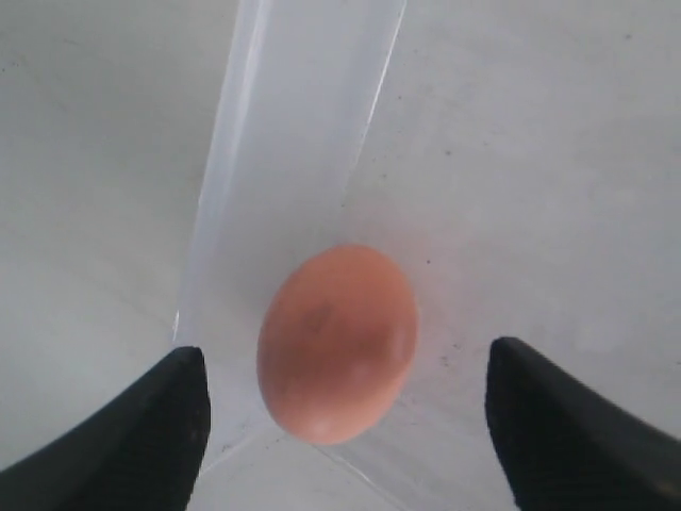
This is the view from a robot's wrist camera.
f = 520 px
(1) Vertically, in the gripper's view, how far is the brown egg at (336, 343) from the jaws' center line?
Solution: 0.003 metres up
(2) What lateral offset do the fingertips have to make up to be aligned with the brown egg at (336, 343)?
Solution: 0.002 metres left
